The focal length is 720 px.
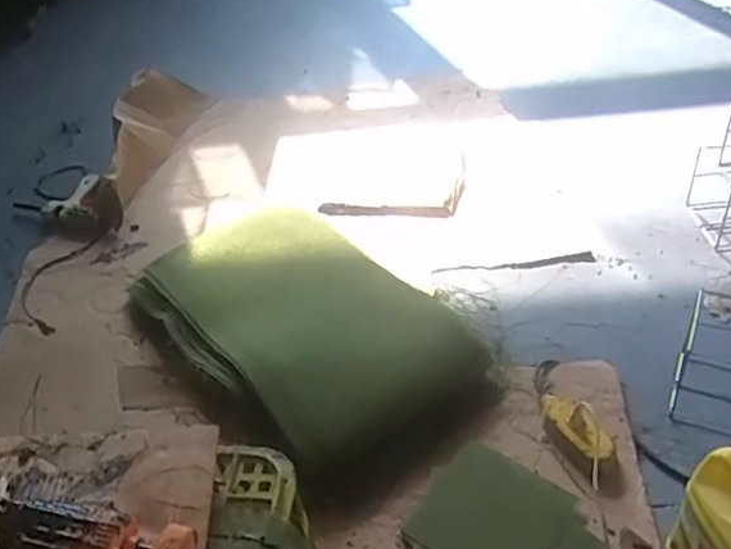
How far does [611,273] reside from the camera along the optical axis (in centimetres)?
128.6

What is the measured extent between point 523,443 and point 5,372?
0.857m

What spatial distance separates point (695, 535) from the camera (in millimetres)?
796

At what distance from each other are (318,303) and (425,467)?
29.5 cm

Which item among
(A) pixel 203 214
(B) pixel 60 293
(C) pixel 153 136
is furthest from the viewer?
(C) pixel 153 136

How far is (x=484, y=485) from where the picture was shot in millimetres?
959

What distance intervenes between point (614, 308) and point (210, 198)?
0.870m

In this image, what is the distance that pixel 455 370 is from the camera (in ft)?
3.600

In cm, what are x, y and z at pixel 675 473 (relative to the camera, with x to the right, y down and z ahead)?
(41.9, 27.0, 97.8)

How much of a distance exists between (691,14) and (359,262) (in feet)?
4.884

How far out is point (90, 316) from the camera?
4.282ft

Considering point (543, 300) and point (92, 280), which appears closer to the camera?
point (543, 300)

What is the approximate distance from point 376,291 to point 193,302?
0.313 m

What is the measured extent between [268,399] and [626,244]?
767 millimetres

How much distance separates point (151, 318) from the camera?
4.029ft

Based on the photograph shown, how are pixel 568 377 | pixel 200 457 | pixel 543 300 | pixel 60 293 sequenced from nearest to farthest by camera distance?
pixel 200 457 → pixel 568 377 → pixel 543 300 → pixel 60 293

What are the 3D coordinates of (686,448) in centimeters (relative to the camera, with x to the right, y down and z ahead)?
(44.5, 24.1, 100.2)

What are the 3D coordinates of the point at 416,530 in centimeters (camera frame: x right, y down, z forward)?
(6.5, 33.0, 92.9)

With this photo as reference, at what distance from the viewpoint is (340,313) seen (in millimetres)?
1112

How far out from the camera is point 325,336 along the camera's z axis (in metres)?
1.098

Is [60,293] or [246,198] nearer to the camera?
[60,293]

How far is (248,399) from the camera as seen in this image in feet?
3.348
